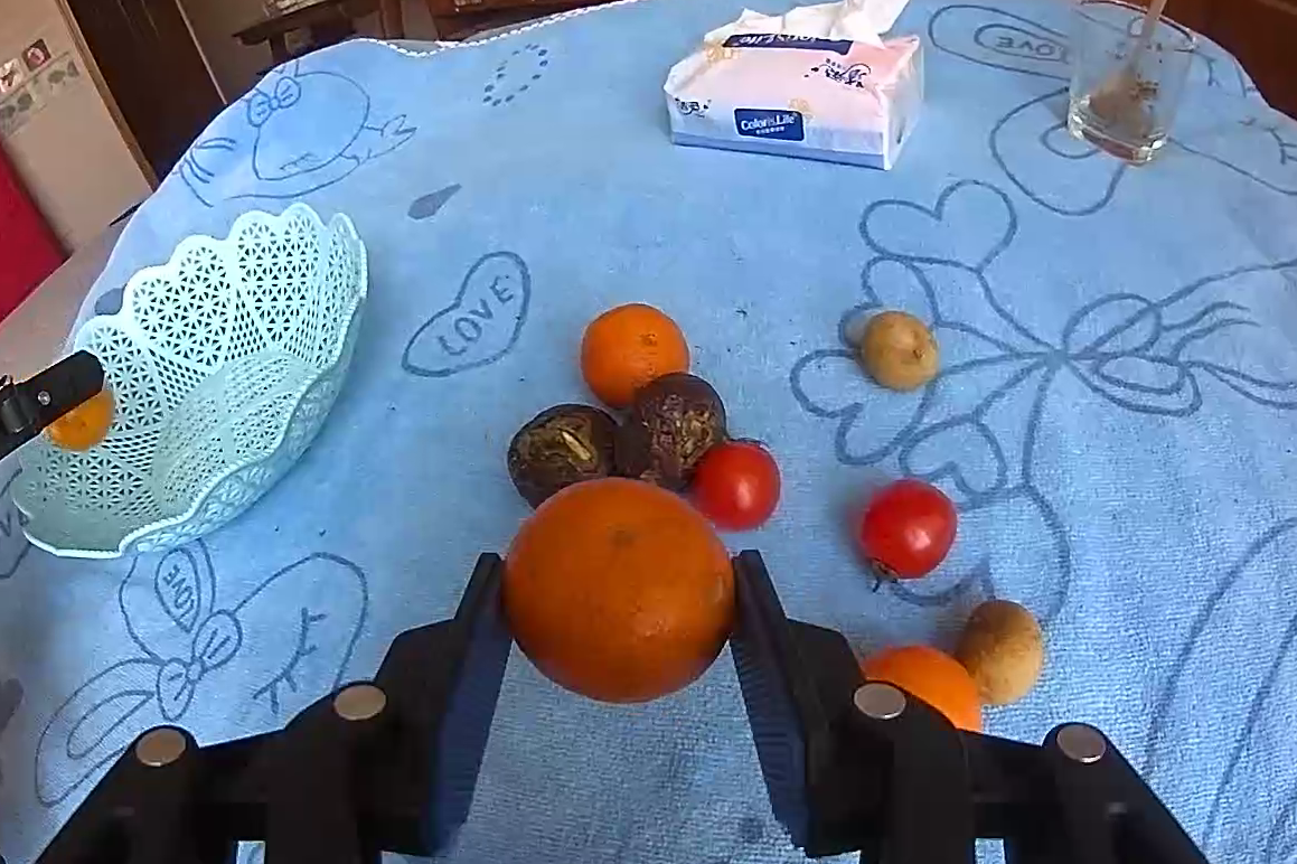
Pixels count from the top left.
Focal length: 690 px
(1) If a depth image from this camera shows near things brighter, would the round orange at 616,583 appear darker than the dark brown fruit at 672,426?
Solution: No.
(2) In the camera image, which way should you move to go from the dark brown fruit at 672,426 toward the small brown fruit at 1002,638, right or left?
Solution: Right.
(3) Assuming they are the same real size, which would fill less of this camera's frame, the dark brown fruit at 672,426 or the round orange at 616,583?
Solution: The dark brown fruit.
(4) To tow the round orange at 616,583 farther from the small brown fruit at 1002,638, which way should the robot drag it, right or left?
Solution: Left.
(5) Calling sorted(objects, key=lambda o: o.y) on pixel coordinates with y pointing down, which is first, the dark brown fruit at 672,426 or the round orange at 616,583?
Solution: The dark brown fruit.
